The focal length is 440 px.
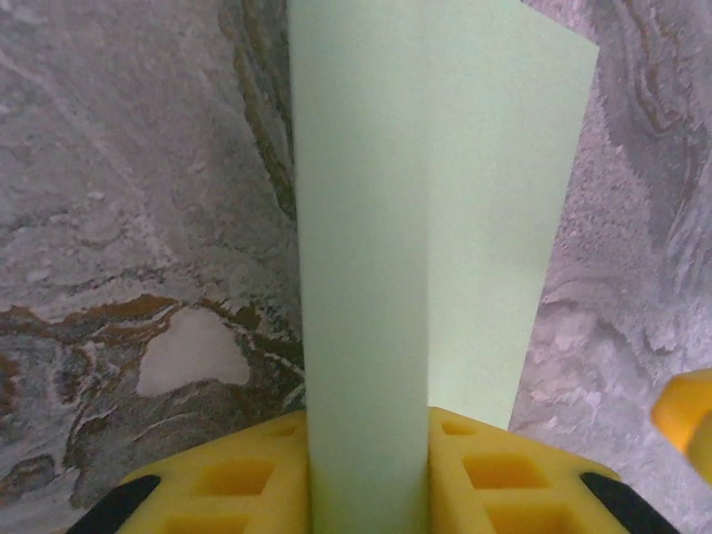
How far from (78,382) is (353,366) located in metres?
0.05

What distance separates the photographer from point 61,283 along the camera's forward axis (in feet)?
0.23

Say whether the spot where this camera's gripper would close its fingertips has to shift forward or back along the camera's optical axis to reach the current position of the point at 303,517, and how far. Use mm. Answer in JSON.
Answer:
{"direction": "back", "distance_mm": 28}

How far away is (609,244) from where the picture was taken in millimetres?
156

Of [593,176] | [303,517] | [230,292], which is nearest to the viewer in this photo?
[303,517]

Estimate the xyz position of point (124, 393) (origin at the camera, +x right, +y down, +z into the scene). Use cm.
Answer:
(-4.4, 2.3, 8.0)

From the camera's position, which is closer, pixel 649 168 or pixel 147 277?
pixel 147 277

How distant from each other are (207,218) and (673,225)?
0.19 metres

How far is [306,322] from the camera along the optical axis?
63 millimetres

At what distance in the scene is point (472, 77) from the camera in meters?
0.10

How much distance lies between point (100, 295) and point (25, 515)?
42mm

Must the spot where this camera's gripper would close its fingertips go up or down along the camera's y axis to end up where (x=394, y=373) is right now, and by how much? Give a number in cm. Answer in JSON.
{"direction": "up", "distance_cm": 2.0}

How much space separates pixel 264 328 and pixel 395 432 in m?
0.04

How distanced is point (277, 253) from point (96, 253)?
0.03m

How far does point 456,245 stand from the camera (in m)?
0.11

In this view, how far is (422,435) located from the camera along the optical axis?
6.7 cm

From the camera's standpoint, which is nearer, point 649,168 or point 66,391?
point 66,391

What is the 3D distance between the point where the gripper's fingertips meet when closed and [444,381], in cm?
3.9

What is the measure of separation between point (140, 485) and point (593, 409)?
180 millimetres

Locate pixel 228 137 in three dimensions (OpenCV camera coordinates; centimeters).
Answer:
(-2.4, -2.3, 7.8)

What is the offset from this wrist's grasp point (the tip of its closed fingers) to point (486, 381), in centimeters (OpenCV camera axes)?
(3.8, 0.1, 4.4)

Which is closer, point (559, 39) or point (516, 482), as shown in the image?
point (516, 482)

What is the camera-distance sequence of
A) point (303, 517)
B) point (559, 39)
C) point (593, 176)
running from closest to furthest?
point (303, 517)
point (559, 39)
point (593, 176)

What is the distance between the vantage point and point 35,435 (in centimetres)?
7.4

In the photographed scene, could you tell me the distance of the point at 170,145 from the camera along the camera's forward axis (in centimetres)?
7.4

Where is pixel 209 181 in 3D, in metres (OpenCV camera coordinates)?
(-0.027, -0.015, 0.079)

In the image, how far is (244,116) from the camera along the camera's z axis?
7.9 centimetres
